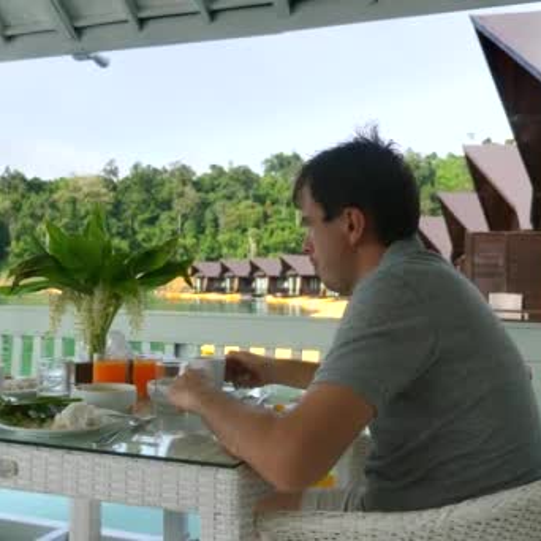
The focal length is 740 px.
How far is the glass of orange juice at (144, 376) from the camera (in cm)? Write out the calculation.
Endpoints: (144, 355), (144, 400)
Physical span ≈ 11.0 cm
Span in pixels = 400 - 355 = 45 px
Distance = focal length × physical span / span in pixels = 740 × 11.0 / 45 = 180.9 cm
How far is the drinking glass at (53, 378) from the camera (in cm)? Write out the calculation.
Endpoints: (53, 357), (53, 394)
Physical span ≈ 9.6 cm
Span in pixels = 394 - 357 = 37 px
Distance = focal length × physical span / span in pixels = 740 × 9.6 / 37 = 192.0 cm
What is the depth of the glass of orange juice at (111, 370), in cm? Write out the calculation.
Endpoints: (93, 370), (129, 370)
Physical span ≈ 8.9 cm
Span in pixels = 129 - 93 = 36 px
Distance = focal length × physical span / span in pixels = 740 × 8.9 / 36 = 182.9 cm
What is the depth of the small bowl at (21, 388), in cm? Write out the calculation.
Endpoints: (0, 390), (39, 387)
Physical span ≈ 9.4 cm
Span in pixels = √((39 - 0)² + (390 - 387)²) = 39 px
Distance = focal length × physical span / span in pixels = 740 × 9.4 / 39 = 178.4 cm
